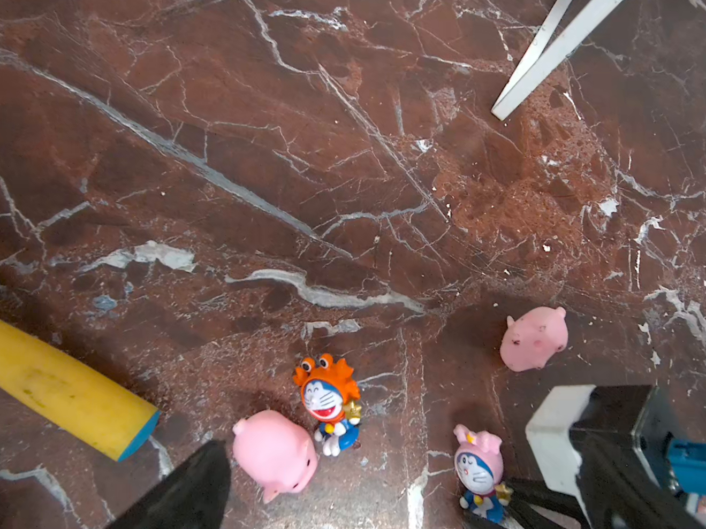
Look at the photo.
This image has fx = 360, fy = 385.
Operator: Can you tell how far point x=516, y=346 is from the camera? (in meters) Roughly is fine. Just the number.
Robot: 0.23
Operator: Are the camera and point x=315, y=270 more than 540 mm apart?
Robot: No
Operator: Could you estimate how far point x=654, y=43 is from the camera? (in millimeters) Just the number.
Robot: 327
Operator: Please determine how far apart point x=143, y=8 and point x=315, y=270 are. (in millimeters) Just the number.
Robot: 194
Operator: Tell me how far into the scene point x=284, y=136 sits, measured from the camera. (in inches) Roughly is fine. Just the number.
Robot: 10
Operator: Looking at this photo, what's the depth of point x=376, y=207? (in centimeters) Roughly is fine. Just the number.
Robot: 25
